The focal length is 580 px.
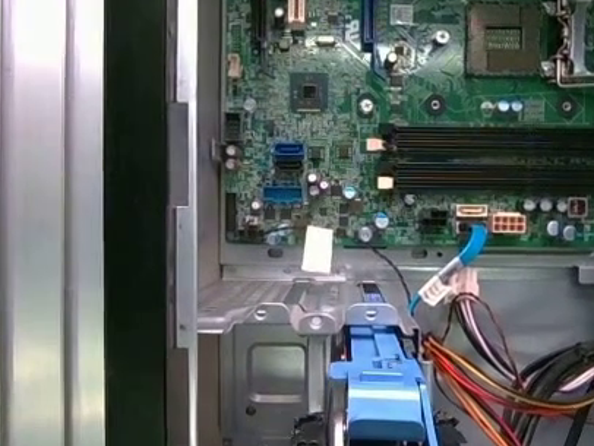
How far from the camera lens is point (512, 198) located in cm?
32.5

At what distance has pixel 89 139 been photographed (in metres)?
0.36

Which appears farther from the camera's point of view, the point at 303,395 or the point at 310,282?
the point at 303,395

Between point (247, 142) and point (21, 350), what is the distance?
19.1 centimetres

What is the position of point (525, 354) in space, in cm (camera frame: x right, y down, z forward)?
(13.8, 8.0, 33.9)

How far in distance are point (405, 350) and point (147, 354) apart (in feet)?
0.26

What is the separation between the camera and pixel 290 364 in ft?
1.17

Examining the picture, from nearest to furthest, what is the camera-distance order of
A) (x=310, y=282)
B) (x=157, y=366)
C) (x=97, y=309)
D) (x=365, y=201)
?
(x=157, y=366) → (x=310, y=282) → (x=365, y=201) → (x=97, y=309)

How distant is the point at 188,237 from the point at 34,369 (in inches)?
9.30

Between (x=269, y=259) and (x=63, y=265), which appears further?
(x=63, y=265)

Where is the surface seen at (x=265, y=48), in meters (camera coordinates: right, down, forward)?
(-0.017, -0.099, 0.332)

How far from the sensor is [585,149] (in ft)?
1.04

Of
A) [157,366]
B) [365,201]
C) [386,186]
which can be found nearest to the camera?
[157,366]

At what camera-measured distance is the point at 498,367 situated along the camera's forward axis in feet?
1.01

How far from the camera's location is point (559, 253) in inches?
13.24

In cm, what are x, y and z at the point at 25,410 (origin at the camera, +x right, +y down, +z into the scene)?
(-16.7, 11.6, 36.7)

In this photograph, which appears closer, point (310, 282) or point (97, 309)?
point (310, 282)

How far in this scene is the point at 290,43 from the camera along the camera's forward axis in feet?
1.11

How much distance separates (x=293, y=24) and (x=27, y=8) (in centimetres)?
16.8

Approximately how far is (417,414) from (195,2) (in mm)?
141

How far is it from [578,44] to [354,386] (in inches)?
10.55

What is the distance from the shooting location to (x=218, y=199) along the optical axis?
1.107ft

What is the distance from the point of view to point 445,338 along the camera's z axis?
13.20 inches
